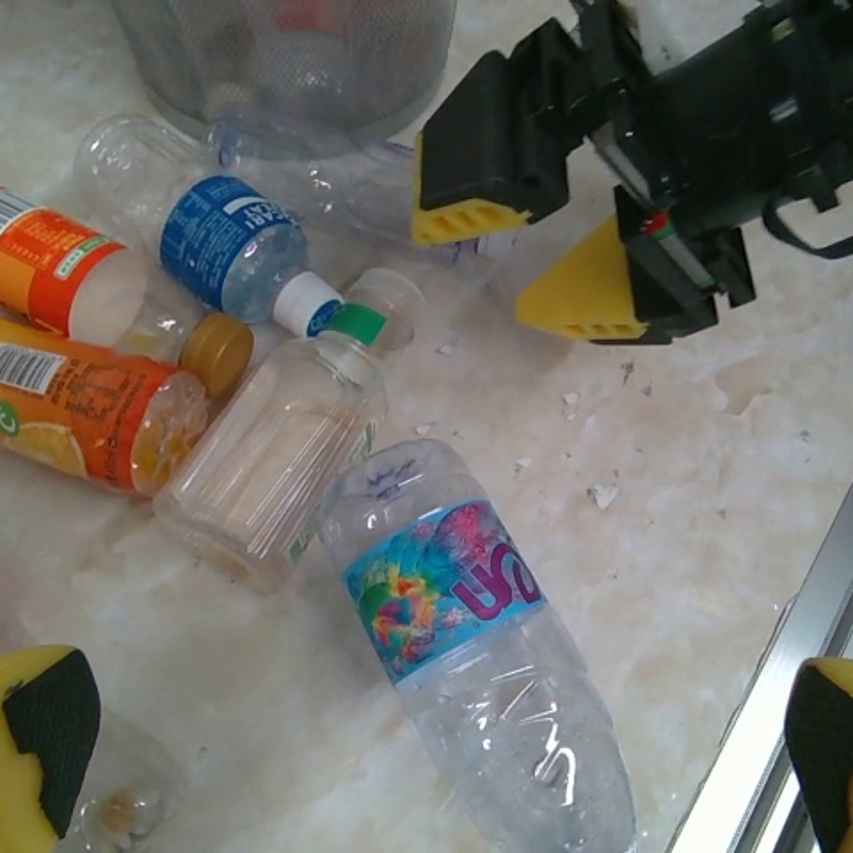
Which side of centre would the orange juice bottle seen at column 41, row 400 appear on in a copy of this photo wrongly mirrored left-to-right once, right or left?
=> Right
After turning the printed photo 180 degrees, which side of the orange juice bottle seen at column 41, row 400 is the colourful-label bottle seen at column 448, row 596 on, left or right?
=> Left
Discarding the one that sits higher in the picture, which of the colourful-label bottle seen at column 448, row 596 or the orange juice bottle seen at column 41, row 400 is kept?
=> The colourful-label bottle
